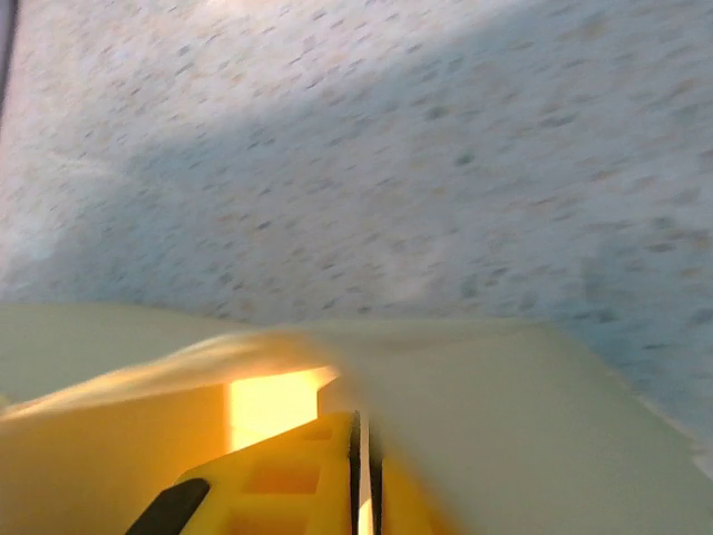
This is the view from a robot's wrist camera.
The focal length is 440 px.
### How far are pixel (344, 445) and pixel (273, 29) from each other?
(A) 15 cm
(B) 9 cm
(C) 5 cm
(A) 15 cm

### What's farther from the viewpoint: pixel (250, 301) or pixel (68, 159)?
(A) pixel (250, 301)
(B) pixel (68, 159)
(B) pixel (68, 159)

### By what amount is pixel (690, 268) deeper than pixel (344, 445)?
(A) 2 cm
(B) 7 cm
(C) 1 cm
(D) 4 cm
(A) 2 cm

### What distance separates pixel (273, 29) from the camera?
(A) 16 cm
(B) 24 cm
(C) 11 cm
(A) 16 cm

